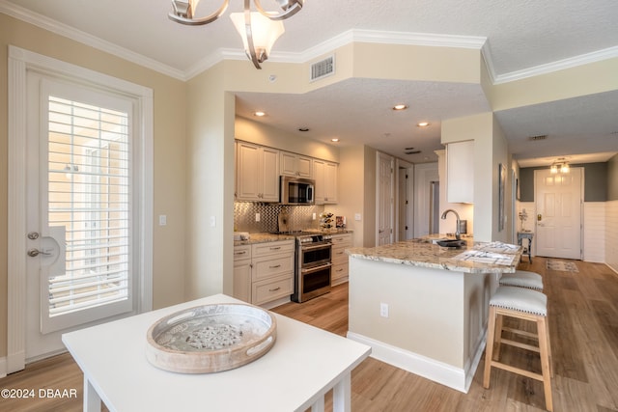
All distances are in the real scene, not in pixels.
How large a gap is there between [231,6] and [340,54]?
93 cm

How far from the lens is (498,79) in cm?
304

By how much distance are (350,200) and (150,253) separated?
3.29m

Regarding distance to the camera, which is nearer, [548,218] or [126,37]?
[126,37]

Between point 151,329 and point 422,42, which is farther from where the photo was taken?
point 422,42

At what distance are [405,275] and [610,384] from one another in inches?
63.5

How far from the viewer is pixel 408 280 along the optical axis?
89.0 inches

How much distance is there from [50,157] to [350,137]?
354cm

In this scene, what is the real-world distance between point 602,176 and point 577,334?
19.5ft

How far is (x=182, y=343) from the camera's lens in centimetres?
106

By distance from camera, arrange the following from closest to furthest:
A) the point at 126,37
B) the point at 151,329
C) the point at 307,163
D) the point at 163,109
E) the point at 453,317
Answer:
the point at 151,329, the point at 453,317, the point at 126,37, the point at 163,109, the point at 307,163

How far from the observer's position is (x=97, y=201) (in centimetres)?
254

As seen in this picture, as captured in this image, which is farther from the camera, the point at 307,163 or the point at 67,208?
the point at 307,163

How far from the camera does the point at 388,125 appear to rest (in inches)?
148

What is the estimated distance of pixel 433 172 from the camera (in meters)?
6.72

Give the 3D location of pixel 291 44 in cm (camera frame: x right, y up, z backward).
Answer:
(-16, 145, -256)

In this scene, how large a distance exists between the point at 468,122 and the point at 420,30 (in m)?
1.45

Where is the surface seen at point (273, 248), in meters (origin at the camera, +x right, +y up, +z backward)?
(-0.44, -0.53, -3.54)

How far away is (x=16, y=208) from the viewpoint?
2.16m

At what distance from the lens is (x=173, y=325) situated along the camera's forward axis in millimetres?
1198

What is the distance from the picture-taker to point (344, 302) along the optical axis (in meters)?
3.78

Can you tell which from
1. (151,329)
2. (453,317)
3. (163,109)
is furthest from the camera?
(163,109)

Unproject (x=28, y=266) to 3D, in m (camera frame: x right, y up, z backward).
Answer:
(-2.19, -0.48, -2.23)
